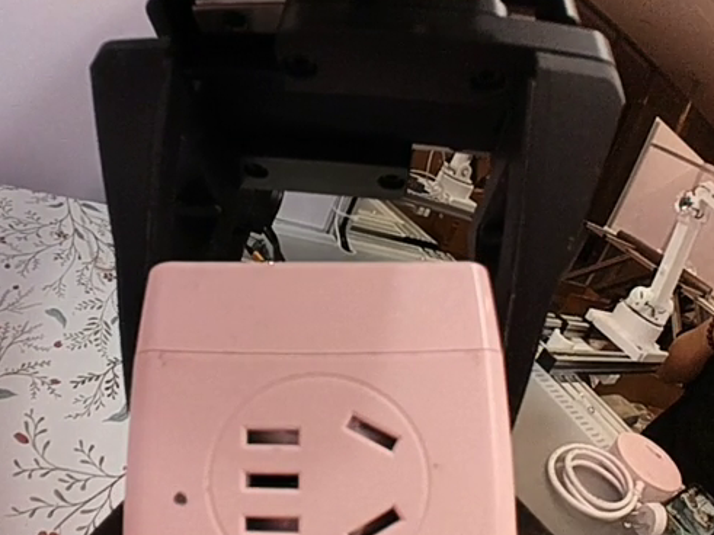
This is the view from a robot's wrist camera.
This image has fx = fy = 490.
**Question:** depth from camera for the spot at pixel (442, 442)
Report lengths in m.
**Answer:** 0.068

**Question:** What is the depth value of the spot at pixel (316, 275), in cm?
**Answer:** 7.9

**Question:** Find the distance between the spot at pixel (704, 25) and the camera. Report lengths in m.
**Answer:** 3.129

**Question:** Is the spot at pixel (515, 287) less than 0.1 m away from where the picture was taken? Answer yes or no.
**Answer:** Yes.

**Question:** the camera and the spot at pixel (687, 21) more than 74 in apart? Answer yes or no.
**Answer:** Yes.

